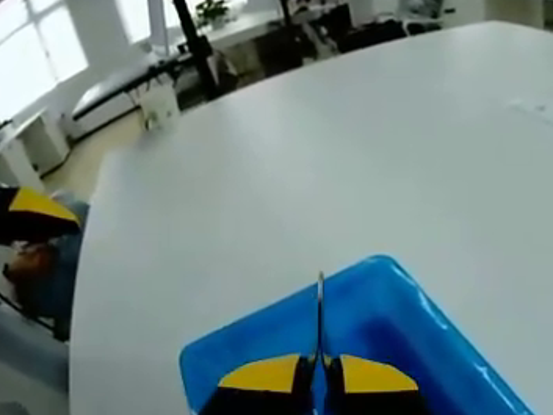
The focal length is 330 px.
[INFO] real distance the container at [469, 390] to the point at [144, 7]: 410.1 cm
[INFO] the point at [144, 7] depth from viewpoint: 305.6 cm
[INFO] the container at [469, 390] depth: 11.2 cm
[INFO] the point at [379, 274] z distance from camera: 16.4 cm
